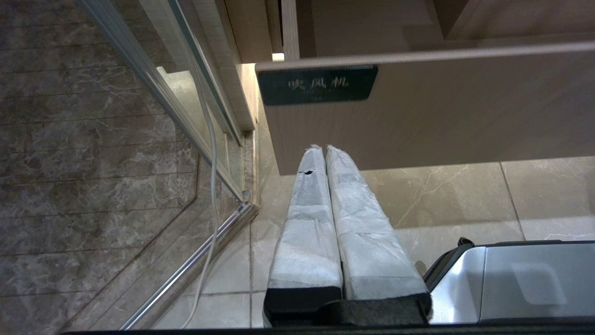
Tell me the distance from the viewpoint to the surface at (114, 67). (in cm)
76.3

the camera and the surface at (164, 189) more than 30cm apart? Answer yes or no.
Yes.

depth of the surface at (40, 20)
(in cm)
81.9

Along the viewing direction, how far away is the surface at (96, 191)? (in cm)
64.7

Along the viewing direction, how far away is the surface at (579, 277)? (in cm)
37.6

